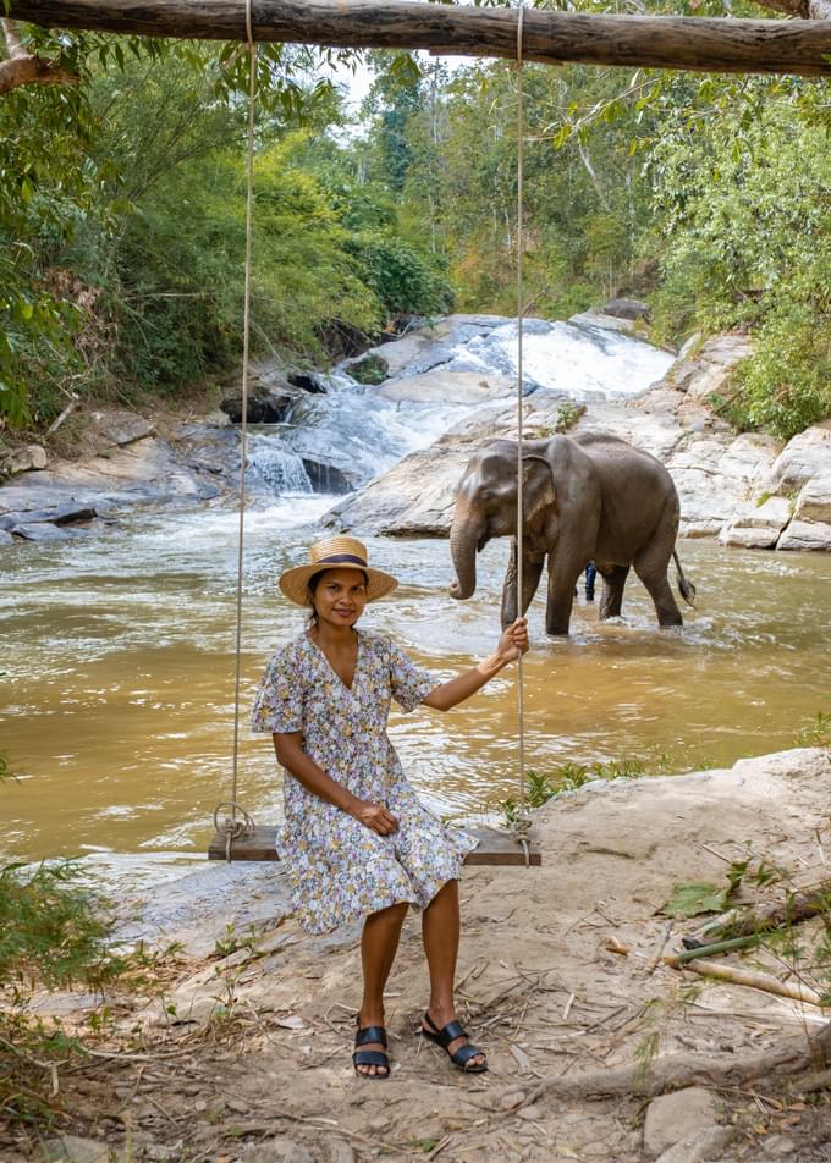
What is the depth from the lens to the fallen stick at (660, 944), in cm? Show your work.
Opposite edges: (673, 920), (647, 975)
Real size across the line of sight: about 19.0 cm
Size in pixels = sqrt((673 - 647)^2 + (975 - 920)^2) = 61 px
Focal length: about 1170 px
Distance = focal length * real size / size in pixels = 1170 * 19.0 / 61 = 364.4 cm
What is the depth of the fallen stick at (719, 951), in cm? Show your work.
Opposite edges: (667, 963), (759, 936)
Real size across the line of sight: about 29.2 cm
Size in pixels = sqrt((759 - 667)^2 + (963 - 936)^2) = 96 px
Distance = focal length * real size / size in pixels = 1170 * 29.2 / 96 = 355.9 cm
